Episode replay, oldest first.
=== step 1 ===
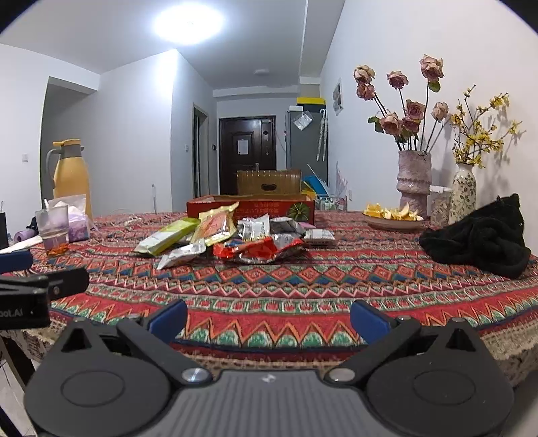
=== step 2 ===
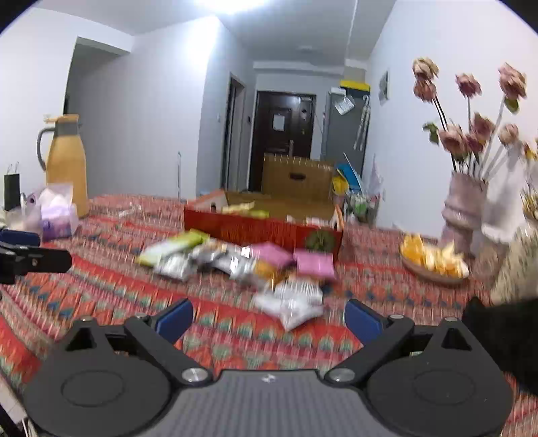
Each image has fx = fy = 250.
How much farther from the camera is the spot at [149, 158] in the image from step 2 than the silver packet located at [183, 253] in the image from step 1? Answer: 96.4 inches
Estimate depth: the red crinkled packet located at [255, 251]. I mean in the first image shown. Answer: 14.2 inches
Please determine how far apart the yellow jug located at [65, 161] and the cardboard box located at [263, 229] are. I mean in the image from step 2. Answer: 22.3 inches
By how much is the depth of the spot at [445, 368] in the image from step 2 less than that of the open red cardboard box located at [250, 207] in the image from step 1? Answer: 21.4 inches
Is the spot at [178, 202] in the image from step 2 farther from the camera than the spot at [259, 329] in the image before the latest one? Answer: yes
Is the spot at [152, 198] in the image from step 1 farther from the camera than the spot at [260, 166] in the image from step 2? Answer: no
